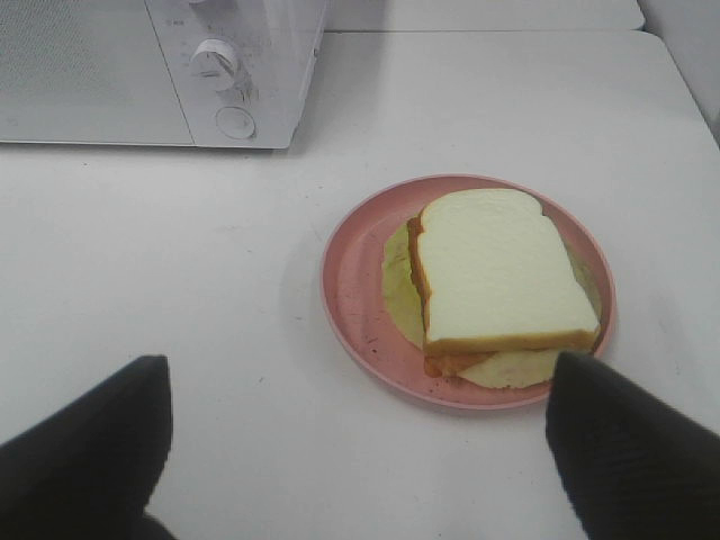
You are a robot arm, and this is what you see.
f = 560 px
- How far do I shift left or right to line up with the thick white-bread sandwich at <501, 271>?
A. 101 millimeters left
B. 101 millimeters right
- B. 101 millimeters right
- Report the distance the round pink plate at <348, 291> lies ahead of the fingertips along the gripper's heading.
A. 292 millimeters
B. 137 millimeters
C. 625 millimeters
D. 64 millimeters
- A. 292 millimeters
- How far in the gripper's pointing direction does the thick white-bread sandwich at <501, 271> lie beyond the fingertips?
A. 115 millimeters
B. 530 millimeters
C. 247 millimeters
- C. 247 millimeters
